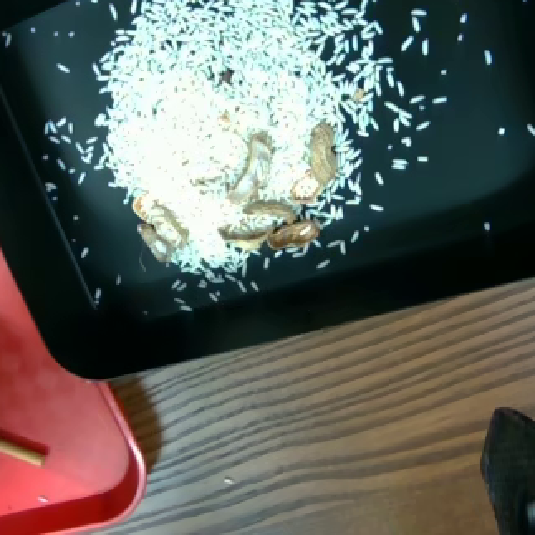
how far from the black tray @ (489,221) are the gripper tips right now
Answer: 20.3 cm.
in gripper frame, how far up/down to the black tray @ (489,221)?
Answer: Down: 2.7 cm.
